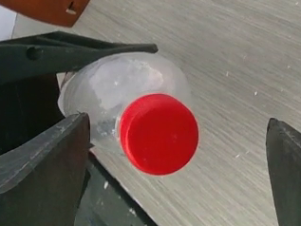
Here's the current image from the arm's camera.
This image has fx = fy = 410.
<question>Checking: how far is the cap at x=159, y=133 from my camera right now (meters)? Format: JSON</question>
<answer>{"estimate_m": 0.164}</answer>
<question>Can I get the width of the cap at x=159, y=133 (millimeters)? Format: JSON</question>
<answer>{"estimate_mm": 31}</answer>
